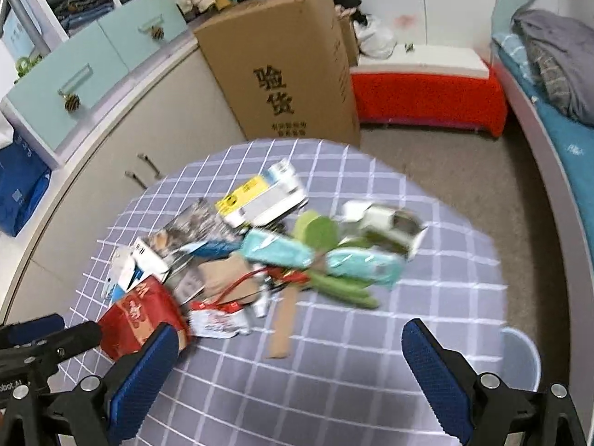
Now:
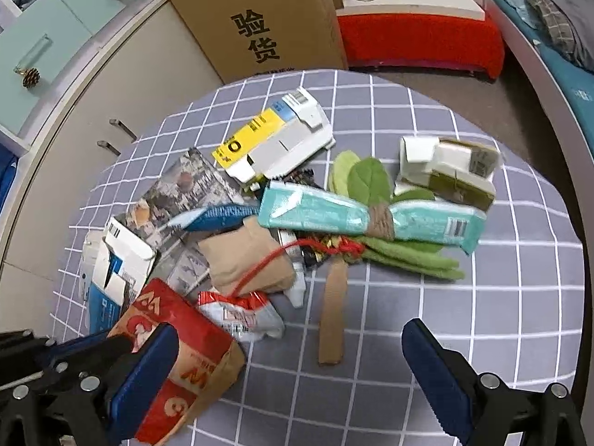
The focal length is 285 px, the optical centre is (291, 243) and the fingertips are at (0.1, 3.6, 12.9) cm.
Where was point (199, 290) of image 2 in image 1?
[195, 299]
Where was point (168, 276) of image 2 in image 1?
[175, 287]
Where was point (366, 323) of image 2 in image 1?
[308, 333]
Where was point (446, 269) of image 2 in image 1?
[363, 298]
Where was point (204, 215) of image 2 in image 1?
[205, 246]
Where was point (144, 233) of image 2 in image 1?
[162, 254]
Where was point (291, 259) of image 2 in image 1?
[258, 281]
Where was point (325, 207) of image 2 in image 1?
[286, 248]
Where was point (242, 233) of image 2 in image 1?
[229, 261]
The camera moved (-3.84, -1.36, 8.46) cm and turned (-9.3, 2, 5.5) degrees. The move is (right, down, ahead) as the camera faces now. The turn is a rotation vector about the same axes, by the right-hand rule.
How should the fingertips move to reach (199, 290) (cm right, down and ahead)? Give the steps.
Same point in image 1: (195, 299)
Lens distortion: too large to triangulate
Estimated depth ≈ 21.8 cm
Right of the camera ≈ -7.3 cm
Down from the camera ≈ 3.7 cm
Offset = (right, down, depth) - fingertips = (-7.3, 3.7, 21.8) - (0.1, 3.6, 12.9) = (-7.4, 0.1, 8.9) cm
Would closing now pinch that exact spot? no
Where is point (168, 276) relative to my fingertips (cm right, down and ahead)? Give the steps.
Same point in image 1: (175, 287)
Lens distortion: too large to triangulate
Estimated depth ≈ 21.6 cm
Right of the camera ≈ -10.0 cm
Down from the camera ≈ 2.7 cm
Offset = (right, down, depth) - fingertips = (-10.0, 2.7, 21.6) - (0.1, 3.6, 12.9) = (-10.1, -0.9, 8.7) cm
Would closing now pinch that exact spot? no
